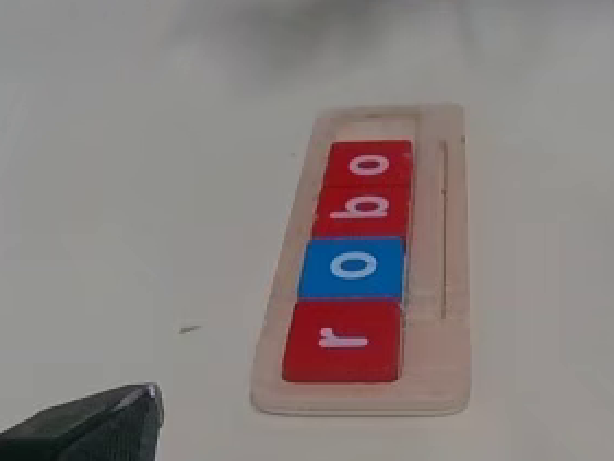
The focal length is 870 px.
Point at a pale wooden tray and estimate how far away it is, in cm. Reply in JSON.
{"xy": [433, 387], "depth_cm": 22.1}
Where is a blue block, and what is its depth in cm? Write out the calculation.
Pixel: (346, 267)
Opposite edges: (305, 267), (403, 269)
Apparent span = sqrt((403 - 305)**2 + (269 - 267)**2) = 98 px
Actual span ~ 2.9 cm
Depth = focal length * actual span / apparent span = 870 * 2.9 / 98 = 25.7 cm
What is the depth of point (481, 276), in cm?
25.7
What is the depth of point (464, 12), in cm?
41.4
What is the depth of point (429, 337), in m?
0.236
